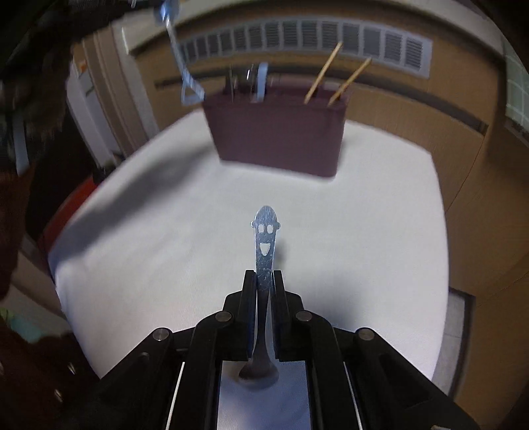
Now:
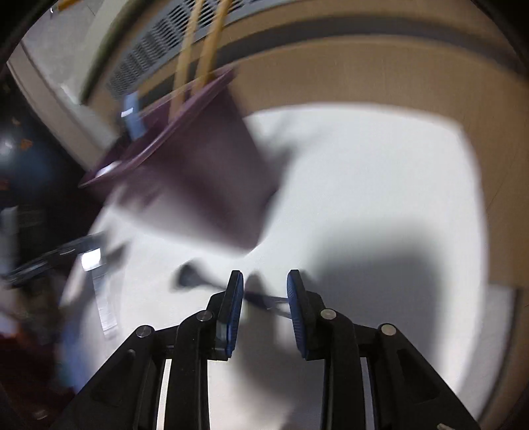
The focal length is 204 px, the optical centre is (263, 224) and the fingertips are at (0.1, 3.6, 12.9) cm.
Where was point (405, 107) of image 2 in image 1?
[403, 138]
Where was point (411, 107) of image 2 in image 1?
[406, 138]
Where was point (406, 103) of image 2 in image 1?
[404, 136]
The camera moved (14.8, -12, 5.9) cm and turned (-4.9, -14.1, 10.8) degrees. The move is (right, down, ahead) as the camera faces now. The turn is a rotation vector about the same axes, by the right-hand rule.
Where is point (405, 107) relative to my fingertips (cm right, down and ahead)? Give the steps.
In image 1: (403, 138)
Lens distortion: too large to triangulate
Depth ≈ 15.8 cm
Right of the camera ≈ 15.9 cm
Down from the camera ≈ -13.1 cm
Offset = (right, down, depth) - fingertips = (15.9, -13.1, 15.8) - (0.1, 3.6, 12.9) = (15.8, -16.7, 2.9) cm
Between the fingers? no
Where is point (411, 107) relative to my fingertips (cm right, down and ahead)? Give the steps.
In image 1: (406, 138)
Lens distortion: too large to triangulate
Depth ≈ 15.3 cm
Right of the camera ≈ 16.5 cm
Down from the camera ≈ -13.1 cm
Offset = (right, down, depth) - fingertips = (16.5, -13.1, 15.3) - (0.1, 3.6, 12.9) = (16.4, -16.7, 2.4) cm
Between the fingers? no
